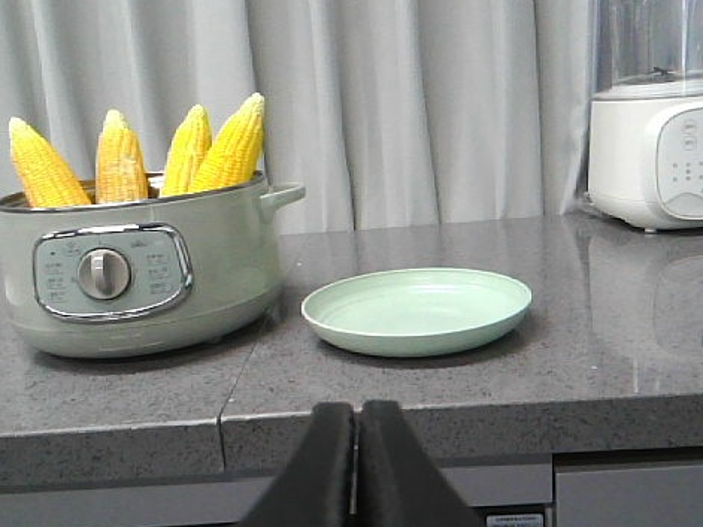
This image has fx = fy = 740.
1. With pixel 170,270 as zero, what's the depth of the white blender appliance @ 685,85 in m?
0.315 m, approximately.
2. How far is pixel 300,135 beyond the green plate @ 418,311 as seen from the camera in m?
My estimate is 0.441 m.
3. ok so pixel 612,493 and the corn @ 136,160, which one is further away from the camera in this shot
The corn @ 136,160 lies farther out.
